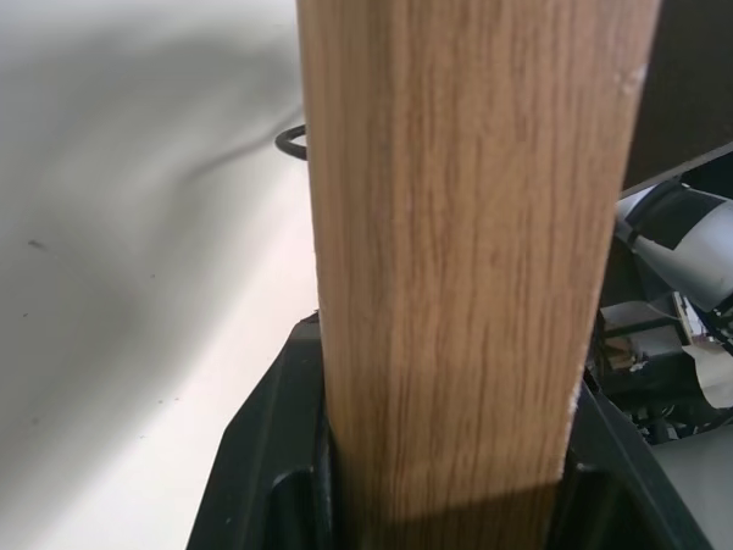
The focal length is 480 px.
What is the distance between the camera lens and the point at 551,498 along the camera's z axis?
6.2 centimetres

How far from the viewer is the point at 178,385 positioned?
22.0cm

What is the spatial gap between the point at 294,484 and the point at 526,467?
0.097ft

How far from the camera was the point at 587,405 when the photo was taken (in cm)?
6.9

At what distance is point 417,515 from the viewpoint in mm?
62

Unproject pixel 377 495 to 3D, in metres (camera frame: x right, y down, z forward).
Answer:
(0.001, 0.028, 0.061)

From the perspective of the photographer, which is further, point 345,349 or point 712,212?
point 712,212

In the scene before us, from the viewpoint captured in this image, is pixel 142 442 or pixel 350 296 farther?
pixel 142 442

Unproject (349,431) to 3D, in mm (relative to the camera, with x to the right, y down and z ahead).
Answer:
(-2, 20, 61)

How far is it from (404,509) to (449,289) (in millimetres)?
30

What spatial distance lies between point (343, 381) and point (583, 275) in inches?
1.25

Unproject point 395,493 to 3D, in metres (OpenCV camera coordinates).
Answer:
(0.004, 0.028, 0.061)

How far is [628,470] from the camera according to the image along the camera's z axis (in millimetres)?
60

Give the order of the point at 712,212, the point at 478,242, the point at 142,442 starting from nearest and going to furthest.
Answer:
1. the point at 478,242
2. the point at 142,442
3. the point at 712,212

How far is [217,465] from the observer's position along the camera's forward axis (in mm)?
62

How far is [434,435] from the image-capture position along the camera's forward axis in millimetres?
59

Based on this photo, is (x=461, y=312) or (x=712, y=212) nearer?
(x=461, y=312)

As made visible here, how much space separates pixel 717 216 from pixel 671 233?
0.027 metres

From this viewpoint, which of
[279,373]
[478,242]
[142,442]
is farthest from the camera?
[142,442]

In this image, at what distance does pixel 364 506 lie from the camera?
63 mm

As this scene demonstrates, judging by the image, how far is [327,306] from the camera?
2.43 inches
